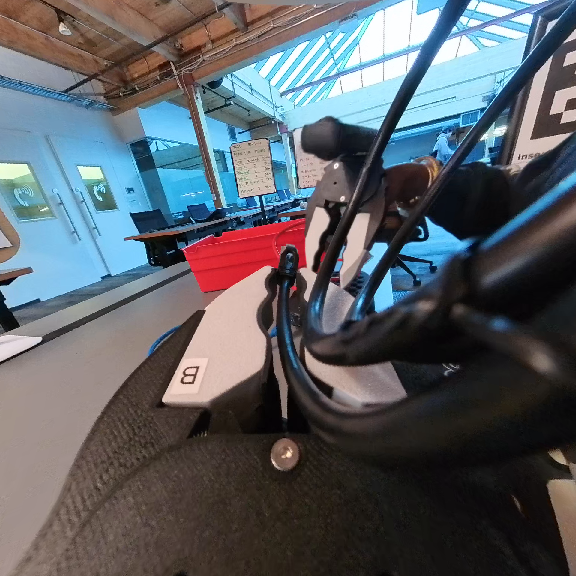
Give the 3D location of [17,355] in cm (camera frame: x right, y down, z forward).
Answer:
(-43.7, 11.0, 39.0)

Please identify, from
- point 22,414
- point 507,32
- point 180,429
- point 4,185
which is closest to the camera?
point 180,429

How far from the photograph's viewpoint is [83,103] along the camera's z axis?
13.689 ft

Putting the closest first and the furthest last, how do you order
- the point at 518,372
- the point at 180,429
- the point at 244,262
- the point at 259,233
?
the point at 518,372 < the point at 180,429 < the point at 244,262 < the point at 259,233

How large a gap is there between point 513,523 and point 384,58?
7.00 meters

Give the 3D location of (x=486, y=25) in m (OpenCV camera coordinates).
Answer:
(3.290, -4.355, 4.007)

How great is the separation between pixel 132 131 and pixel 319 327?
644.9cm

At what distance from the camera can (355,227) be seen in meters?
0.28

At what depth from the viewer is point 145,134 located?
15.566 feet

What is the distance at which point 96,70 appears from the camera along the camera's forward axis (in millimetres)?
3976

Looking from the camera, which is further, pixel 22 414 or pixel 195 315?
pixel 22 414

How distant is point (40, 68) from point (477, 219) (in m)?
6.05

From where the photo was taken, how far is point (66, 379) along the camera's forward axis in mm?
301

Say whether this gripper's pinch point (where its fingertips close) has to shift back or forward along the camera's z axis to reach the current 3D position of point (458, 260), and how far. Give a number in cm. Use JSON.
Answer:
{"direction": "back", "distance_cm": 9.4}

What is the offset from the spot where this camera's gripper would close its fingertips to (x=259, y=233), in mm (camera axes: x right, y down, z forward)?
(-80, -145, 546)

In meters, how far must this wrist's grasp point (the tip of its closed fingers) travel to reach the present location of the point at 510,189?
0.35

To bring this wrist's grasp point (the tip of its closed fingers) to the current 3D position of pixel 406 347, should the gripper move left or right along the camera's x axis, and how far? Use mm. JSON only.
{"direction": "right", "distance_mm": 26}

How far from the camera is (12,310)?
3.48 metres

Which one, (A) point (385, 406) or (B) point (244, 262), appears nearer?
(A) point (385, 406)

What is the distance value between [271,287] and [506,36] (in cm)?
717.7

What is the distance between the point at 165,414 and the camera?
0.06 metres

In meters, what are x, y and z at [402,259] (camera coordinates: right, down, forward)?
(1.117, -0.276, 2.351)

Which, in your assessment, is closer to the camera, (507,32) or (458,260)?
(458,260)

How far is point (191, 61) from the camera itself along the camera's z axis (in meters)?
3.91

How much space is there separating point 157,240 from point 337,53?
5498 mm

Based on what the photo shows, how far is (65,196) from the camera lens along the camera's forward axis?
4.01m

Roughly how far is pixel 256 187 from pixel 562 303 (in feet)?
5.50
